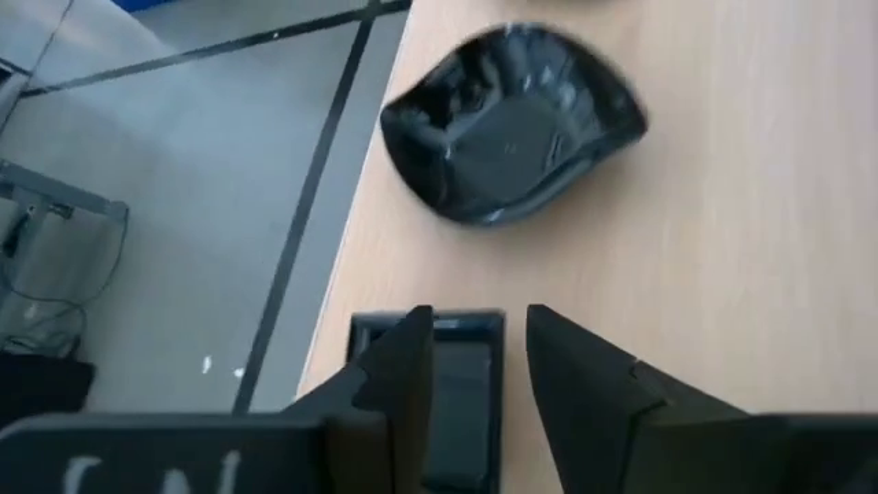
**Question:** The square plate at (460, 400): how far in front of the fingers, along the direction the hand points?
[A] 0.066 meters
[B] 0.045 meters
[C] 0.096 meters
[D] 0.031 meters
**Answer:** D

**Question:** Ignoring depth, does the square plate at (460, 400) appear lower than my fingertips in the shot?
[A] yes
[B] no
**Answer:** A

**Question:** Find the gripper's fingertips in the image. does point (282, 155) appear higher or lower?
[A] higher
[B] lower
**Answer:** A

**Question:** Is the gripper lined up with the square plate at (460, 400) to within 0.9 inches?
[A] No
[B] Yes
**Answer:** A

